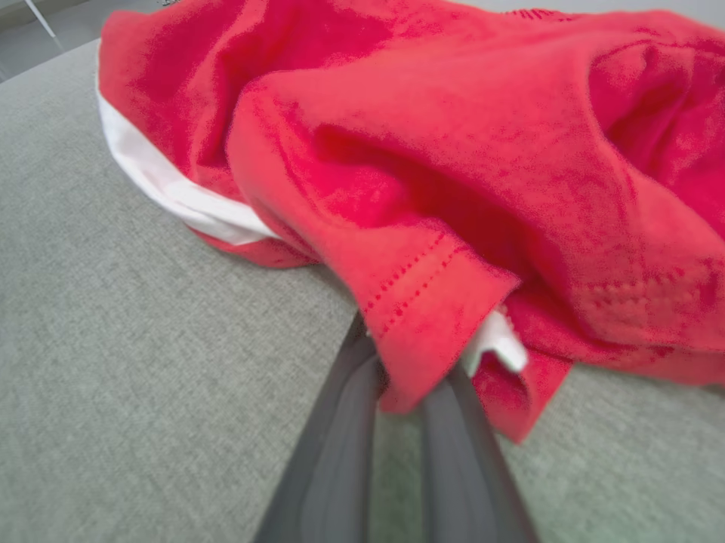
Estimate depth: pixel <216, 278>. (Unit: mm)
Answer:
136 mm
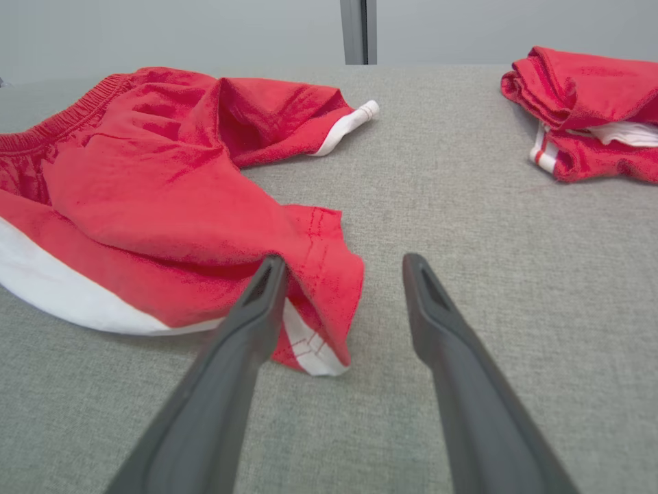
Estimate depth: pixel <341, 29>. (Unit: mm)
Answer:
621 mm
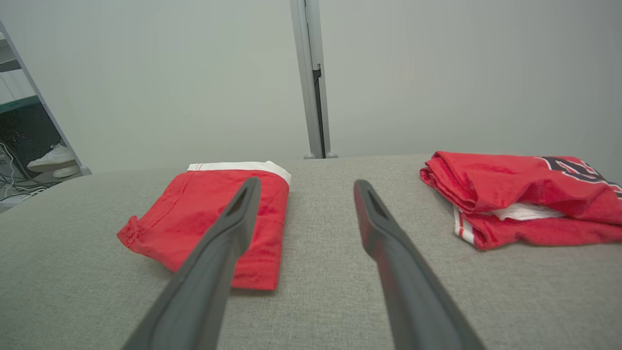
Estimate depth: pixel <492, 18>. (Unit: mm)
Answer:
521 mm
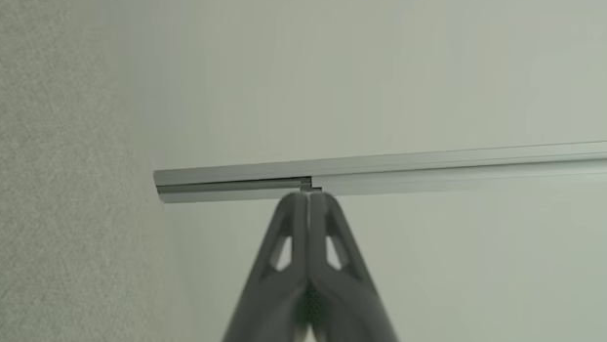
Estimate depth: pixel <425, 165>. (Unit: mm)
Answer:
733 mm
